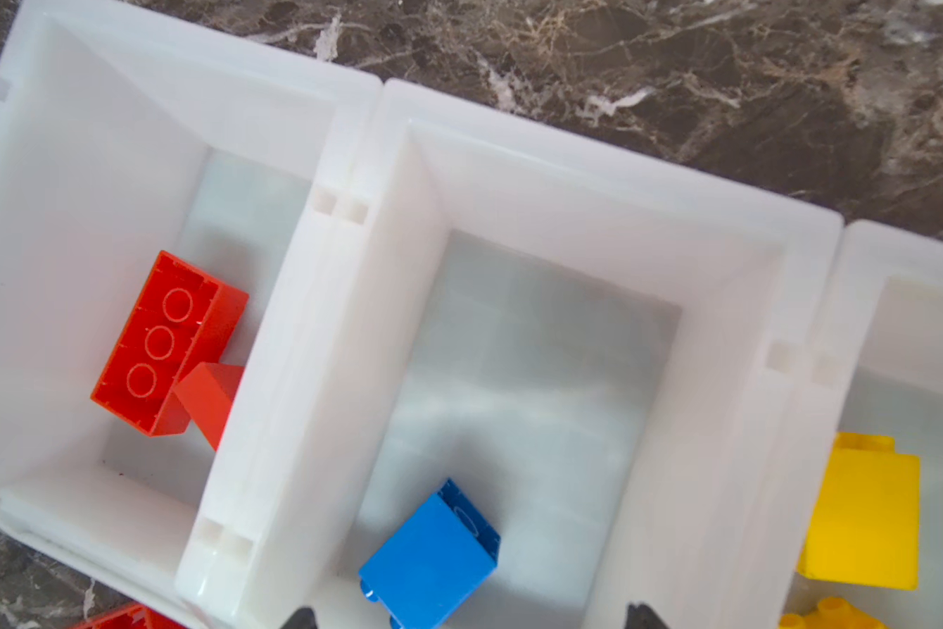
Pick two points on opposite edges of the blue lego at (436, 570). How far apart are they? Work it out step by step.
Real size ≈ 3.2 cm
Endpoints: (396, 531), (467, 599)
Size in the image = √((467 - 396)² + (599 - 531)²) = 98 px
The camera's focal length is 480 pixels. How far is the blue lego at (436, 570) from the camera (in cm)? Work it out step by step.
Depth = focal length · real size / size in the image = 480 · 3.2 / 98 = 15.7 cm
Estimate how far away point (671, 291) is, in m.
0.175
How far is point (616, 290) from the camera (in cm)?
19.2
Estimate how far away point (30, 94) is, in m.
0.147
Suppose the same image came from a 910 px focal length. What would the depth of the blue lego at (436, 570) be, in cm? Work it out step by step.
Depth = focal length · real size / size in the image = 910 · 3.2 / 98 = 29.7 cm
